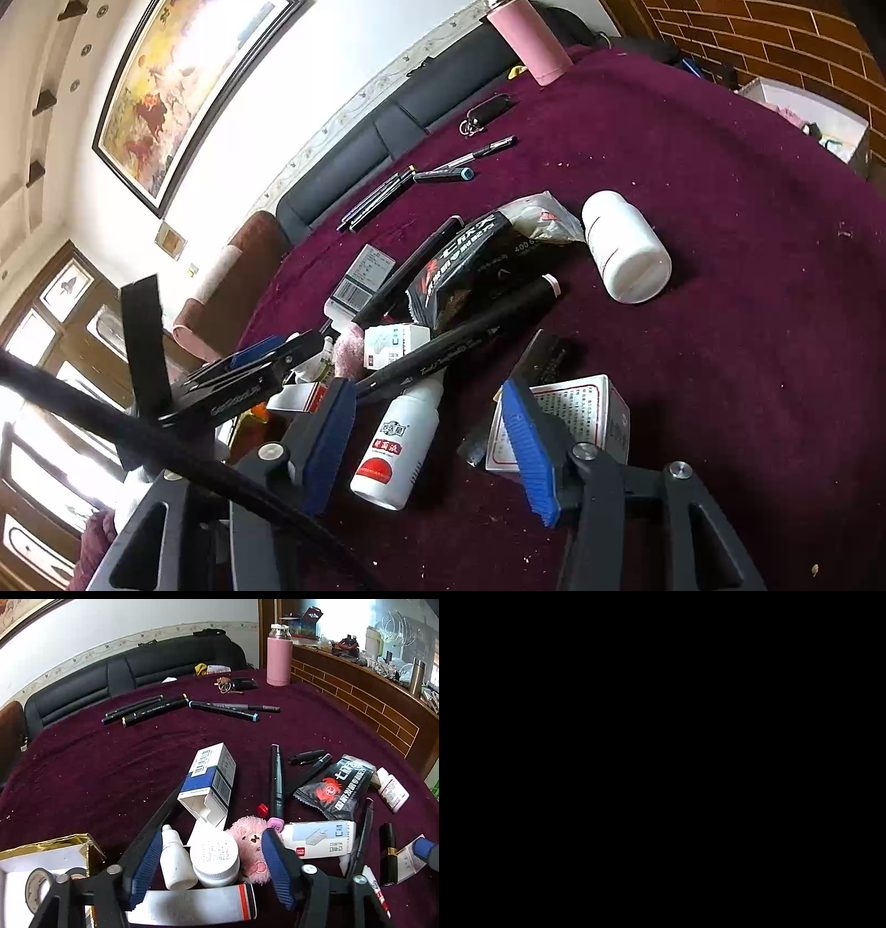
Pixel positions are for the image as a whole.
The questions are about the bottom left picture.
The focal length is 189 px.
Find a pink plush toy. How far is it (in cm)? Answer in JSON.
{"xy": [251, 847], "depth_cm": 13.6}
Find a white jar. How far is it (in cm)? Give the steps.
Location: (216, 860)
Edge pixels: (190, 859), (238, 854)
Apparent size = √((238 - 190)² + (859 - 854)²) = 48 px
Real size ≈ 2.8 cm
Distance = focal length · real size / apparent size = 189 · 2.8 / 48 = 11.0 cm
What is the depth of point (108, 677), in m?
1.006
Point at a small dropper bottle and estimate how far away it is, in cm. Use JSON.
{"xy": [176, 862], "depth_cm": 13.6}
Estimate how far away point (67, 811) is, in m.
0.204
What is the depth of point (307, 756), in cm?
22.7
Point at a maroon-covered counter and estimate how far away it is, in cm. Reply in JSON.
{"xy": [92, 772], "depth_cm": 25.2}
